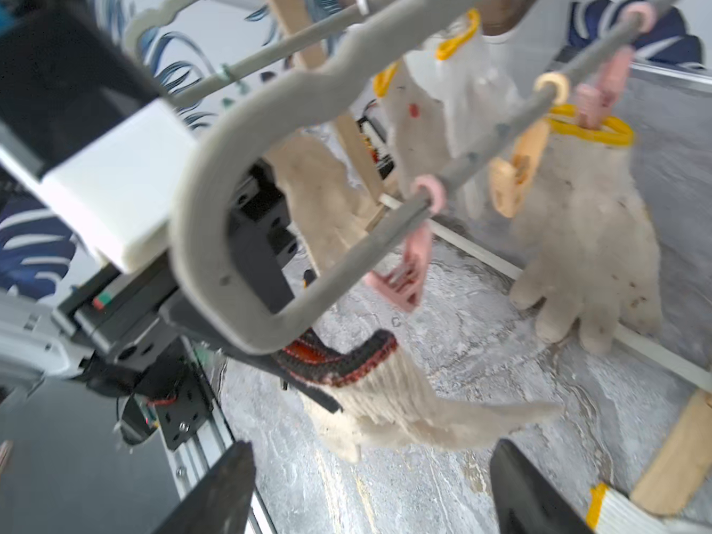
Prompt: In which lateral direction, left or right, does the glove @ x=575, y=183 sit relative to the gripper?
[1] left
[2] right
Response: [2] right

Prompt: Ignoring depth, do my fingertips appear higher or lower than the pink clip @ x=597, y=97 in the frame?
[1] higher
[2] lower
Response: [2] lower

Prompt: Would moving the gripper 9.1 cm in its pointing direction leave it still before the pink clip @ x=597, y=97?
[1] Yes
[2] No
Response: [1] Yes

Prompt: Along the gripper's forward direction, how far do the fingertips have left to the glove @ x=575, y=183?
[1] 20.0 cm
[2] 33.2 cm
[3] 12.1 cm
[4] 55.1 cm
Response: [1] 20.0 cm

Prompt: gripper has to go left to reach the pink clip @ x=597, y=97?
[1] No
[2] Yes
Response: [1] No

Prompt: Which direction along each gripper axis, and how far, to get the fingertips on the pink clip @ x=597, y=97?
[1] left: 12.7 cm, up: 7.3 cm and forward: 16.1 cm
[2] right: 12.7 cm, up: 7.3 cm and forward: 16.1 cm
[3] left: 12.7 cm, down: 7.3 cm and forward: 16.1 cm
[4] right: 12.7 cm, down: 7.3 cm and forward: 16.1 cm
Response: [2] right: 12.7 cm, up: 7.3 cm and forward: 16.1 cm

